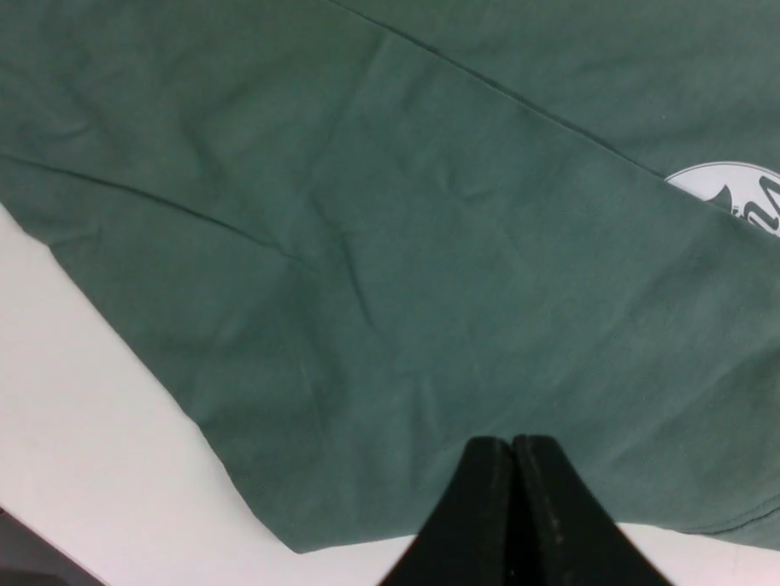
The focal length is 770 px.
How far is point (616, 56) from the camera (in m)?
0.313
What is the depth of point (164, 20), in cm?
34.4
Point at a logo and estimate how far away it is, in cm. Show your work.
Pixel: (741, 186)
Edges: (751, 223), (775, 173)
Size in pixels = √((775 − 751)² + (223 − 173)²) = 55 px
Physical size ≈ 2.1 cm
Depth = focal length × physical size ÷ size in pixels = 770 × 2.1 ÷ 55 = 29.4 cm
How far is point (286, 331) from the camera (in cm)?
32.5
